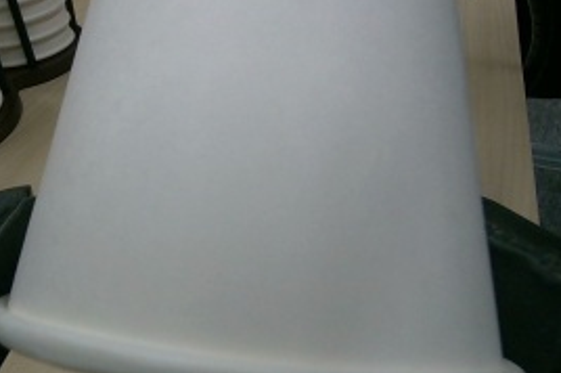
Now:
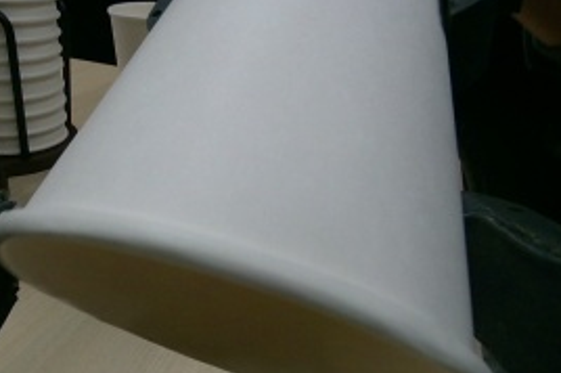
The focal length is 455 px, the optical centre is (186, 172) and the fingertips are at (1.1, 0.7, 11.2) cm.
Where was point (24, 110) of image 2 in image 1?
[21, 14]
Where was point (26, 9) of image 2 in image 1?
out of view
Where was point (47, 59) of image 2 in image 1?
out of view
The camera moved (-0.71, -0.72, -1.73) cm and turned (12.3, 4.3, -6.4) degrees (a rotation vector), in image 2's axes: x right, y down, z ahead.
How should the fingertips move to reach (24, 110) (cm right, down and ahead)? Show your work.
Match in image 1: (21, 14)
Lens distortion: small
Corrected for the turn = (21, 14) rotated by (-12.3, -4.3, 6.4) degrees = (4, 96)
Disparity in x = 4 - 24 = -20 px
Pixels from centre = 4 - 186 = -182 px
Depth = (focal length × move right - pixels from centre × move ahead) / disparity = (455 × (-0.71) - (-182) × (-1.73)) / (-20) = (-323.05 - 314.86) / (-20) = -637.91 / (-20) = 31.9 cm
Right of the camera = (x - centre x) × depth / focal length = (24 - 186) × 31.9 / 455 = -11.4 cm
Down from the camera = (y - centre y) × depth / focal length = (110 - 172) × 31.9 / 455 = -4.3 cm
Offset = (right, down, depth) - fingertips = (-11.4, -4.3, 31.9) - (1.1, 0.7, 11.2) = (-12.5, -5.0, 20.7) cm
If I closed now, would that point be between the fingertips? no
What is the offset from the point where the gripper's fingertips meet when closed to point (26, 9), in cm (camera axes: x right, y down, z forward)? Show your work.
Match in image 1: out of view, so can't triangulate
Depth by eye ≈ 29.5 cm
Right of the camera = (x - centre x) × depth / focal length = (26 - 186) × 29.5 / 455 = -10.4 cm
Down from the camera = (y - centre y) × depth / focal length = (9 - 172) × 29.5 / 455 = -10.6 cm
Offset = (right, down, depth) - fingertips = (-10.4, -10.6, 29.5) - (1.1, 0.7, 11.2) = (-11.5, -11.3, 18.3) cm
If I closed now, would that point be between the fingertips? no
